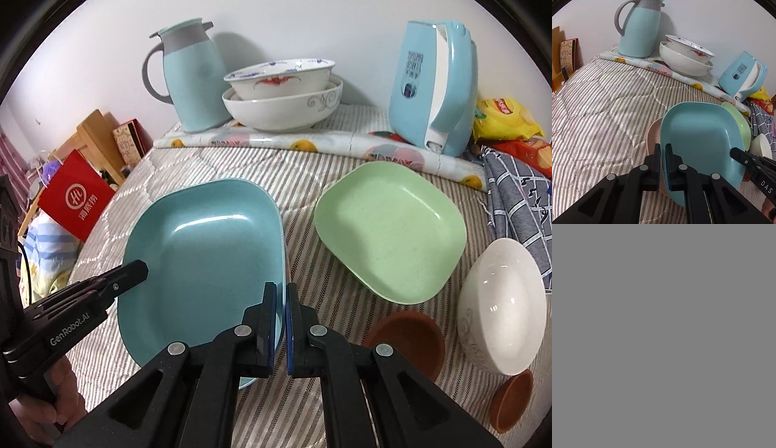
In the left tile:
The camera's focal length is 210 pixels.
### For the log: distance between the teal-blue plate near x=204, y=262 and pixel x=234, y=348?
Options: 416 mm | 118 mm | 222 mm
118 mm

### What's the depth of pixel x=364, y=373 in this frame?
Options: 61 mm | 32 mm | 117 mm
61 mm

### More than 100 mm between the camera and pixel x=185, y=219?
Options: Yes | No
Yes

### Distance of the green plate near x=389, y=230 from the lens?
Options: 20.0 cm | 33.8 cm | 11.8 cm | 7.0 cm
20.0 cm

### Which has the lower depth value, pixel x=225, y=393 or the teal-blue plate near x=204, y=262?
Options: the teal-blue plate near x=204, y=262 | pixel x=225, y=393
pixel x=225, y=393

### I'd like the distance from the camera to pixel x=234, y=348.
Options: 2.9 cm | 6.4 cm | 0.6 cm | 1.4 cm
6.4 cm

